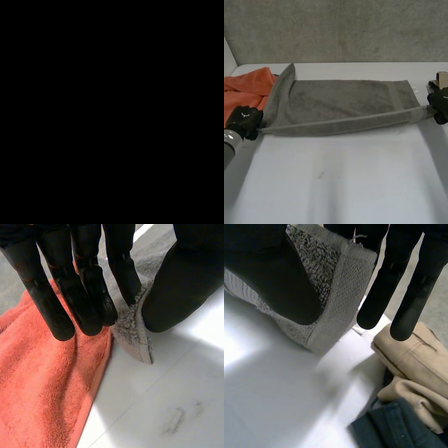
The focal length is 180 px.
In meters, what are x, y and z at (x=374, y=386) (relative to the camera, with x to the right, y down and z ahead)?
(0.056, 0.074, 0.266)

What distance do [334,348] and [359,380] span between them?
0.191 feet

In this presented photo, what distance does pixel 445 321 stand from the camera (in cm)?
56.6

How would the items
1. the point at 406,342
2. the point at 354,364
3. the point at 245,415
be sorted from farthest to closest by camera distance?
1. the point at 354,364
2. the point at 406,342
3. the point at 245,415

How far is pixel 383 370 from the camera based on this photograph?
0.314 metres

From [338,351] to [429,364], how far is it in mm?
128

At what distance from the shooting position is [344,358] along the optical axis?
0.268 meters

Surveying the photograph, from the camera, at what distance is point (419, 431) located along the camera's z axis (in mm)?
156

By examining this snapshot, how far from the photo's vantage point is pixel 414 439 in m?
0.155

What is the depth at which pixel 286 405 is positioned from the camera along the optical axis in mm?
165

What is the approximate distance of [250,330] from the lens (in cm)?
18.9

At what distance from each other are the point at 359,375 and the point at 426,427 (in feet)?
0.376

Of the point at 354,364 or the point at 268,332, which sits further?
the point at 354,364

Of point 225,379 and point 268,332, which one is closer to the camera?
point 225,379

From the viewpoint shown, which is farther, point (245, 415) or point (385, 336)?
point (385, 336)

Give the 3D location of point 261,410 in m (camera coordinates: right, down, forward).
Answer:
(-0.059, 0.060, 0.149)

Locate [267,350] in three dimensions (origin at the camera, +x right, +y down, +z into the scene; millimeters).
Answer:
(-69, 14, 189)

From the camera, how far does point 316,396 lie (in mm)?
192

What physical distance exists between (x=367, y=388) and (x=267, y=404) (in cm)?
14.3

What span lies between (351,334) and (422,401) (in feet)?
0.606

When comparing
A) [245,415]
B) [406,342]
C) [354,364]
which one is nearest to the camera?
[245,415]

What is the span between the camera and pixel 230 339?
0.171m

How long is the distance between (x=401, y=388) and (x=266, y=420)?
0.413 feet
